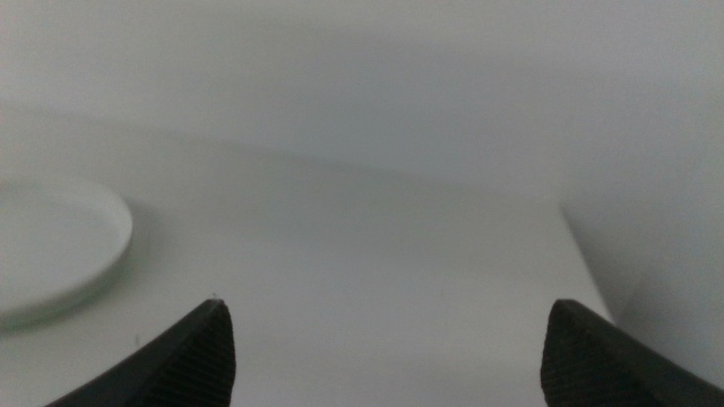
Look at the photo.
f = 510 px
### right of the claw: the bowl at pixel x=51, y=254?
Nope

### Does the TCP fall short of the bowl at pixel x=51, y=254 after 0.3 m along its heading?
Nope

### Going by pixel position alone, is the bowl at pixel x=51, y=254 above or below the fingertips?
Above

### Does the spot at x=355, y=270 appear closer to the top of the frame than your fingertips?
Yep

